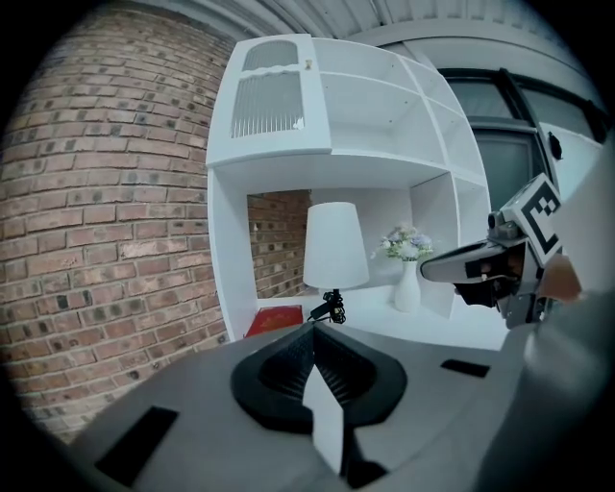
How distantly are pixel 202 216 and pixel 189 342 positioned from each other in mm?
480

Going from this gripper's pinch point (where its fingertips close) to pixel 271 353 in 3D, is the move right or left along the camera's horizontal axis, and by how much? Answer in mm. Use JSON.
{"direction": "left", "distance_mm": 28}

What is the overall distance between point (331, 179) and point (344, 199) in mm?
555

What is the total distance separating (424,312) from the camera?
43.6 centimetres

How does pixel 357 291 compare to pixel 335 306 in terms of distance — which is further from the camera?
pixel 357 291

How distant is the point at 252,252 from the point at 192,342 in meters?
0.458

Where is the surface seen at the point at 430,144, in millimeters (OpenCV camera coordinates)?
(414, -360, 351)

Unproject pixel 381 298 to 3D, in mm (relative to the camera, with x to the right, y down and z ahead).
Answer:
(299, 211, 560)

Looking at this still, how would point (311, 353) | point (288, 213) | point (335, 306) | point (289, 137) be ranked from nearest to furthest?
point (311, 353) → point (289, 137) → point (335, 306) → point (288, 213)

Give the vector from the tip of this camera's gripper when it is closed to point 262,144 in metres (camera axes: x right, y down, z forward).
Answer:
(-0.112, -0.282, 0.161)

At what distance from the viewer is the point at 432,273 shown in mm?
143

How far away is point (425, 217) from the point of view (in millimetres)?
472

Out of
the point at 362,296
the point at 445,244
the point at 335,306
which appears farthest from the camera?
the point at 362,296

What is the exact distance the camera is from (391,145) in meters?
0.529

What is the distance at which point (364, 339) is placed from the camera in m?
0.076

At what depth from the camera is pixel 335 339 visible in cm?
8.0

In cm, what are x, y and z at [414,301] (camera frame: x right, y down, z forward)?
(39.4, 20.0, 46.1)

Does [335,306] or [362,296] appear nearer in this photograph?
[335,306]

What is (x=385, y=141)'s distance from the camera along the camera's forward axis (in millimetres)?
528

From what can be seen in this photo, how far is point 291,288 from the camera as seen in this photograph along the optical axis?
0.883m

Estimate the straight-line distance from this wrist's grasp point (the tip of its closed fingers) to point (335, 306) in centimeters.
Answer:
25.6

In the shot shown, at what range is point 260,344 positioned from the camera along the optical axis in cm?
7.2

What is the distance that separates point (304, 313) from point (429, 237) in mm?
550

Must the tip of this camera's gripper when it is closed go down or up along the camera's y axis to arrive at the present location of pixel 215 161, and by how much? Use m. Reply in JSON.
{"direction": "up", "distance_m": 0.252}

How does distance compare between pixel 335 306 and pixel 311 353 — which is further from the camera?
pixel 335 306

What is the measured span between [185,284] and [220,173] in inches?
15.59

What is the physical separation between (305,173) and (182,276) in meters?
0.534
